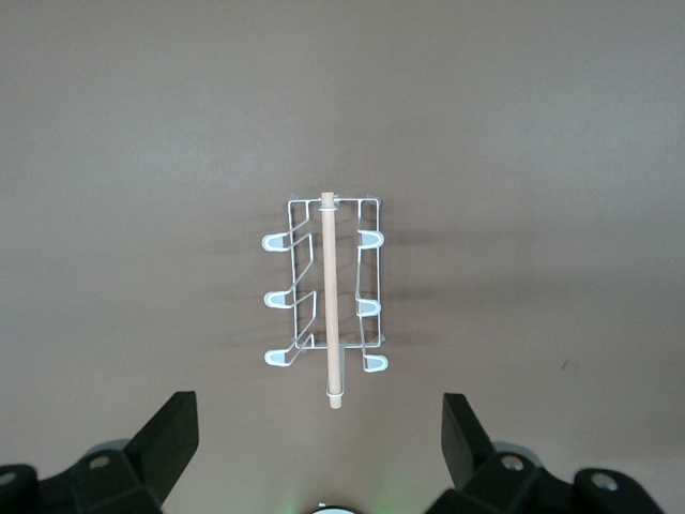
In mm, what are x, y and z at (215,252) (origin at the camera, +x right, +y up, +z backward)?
(-199, 14, -633)

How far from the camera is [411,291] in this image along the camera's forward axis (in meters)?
0.641

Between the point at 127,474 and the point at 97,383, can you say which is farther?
the point at 97,383

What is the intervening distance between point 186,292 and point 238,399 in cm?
19.4

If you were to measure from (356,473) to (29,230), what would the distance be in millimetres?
651

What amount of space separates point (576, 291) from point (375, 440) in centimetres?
40.0

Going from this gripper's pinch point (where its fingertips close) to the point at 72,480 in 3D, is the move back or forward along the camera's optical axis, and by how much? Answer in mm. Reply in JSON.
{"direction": "back", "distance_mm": 64}

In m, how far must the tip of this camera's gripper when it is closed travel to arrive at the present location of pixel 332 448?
0.583

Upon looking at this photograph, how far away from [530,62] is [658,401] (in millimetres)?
571

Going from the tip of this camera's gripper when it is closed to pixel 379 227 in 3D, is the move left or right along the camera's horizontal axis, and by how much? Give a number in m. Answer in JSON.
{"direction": "right", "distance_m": 0.060}

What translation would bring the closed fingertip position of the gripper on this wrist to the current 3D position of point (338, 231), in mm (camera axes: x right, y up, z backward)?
(0, 107, -460)

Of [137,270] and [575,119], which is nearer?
[575,119]

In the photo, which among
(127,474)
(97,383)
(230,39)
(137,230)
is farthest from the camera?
(97,383)

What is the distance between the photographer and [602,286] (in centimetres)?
63.5

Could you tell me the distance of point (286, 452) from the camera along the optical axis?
69.4 centimetres

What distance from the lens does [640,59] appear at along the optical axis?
576 millimetres

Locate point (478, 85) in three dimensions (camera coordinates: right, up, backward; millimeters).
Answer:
(189, 250, -584)

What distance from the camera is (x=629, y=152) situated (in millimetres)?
598

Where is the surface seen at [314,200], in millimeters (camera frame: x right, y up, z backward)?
(-47, 90, -613)

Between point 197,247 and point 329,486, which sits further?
point 329,486

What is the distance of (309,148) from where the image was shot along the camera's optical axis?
603 mm

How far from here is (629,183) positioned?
0.606 m

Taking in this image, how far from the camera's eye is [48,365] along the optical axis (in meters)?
0.670

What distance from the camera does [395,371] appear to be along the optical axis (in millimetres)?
664

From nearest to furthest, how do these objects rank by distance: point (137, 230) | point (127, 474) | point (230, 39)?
point (127, 474)
point (230, 39)
point (137, 230)

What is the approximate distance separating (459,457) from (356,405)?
0.574 meters

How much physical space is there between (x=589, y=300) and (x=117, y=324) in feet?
2.438
